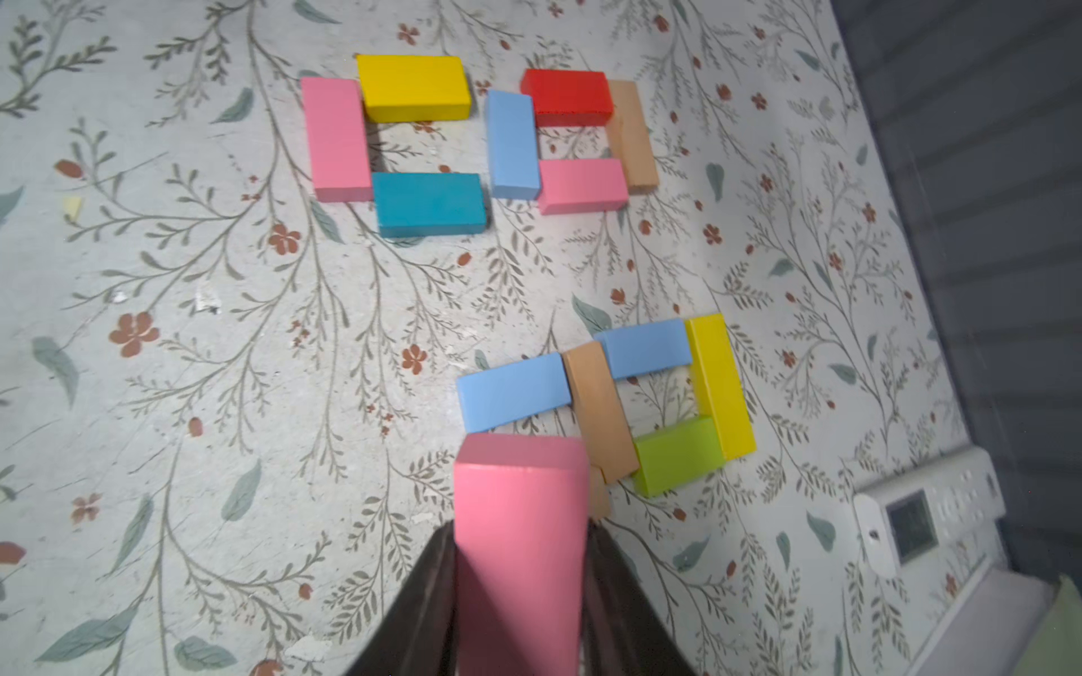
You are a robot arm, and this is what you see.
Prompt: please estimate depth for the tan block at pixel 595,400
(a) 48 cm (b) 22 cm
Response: b

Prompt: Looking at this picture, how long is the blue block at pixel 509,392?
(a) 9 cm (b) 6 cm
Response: b

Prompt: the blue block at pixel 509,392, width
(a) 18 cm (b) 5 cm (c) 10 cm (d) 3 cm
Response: d

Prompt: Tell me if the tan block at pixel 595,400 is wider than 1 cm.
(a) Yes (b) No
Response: a

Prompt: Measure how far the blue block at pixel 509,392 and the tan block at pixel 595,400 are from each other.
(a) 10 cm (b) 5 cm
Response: b

